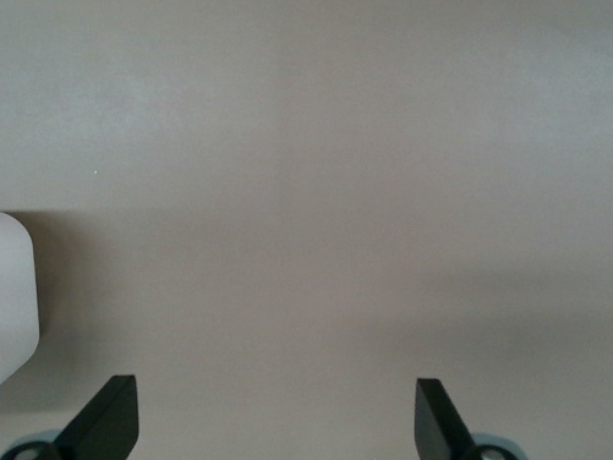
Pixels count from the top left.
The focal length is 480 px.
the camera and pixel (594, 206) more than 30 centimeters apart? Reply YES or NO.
YES.

